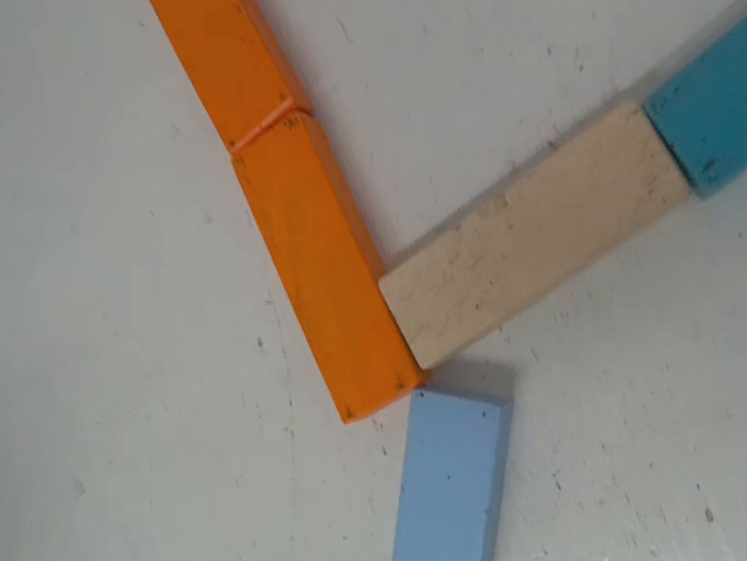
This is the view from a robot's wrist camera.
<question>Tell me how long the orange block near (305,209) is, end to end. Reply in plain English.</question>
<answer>close to 0.086 meters</answer>
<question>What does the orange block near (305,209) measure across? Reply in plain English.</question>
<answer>Roughly 0.030 meters.</answer>
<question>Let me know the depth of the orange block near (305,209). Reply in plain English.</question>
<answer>0.204 meters from the camera.</answer>
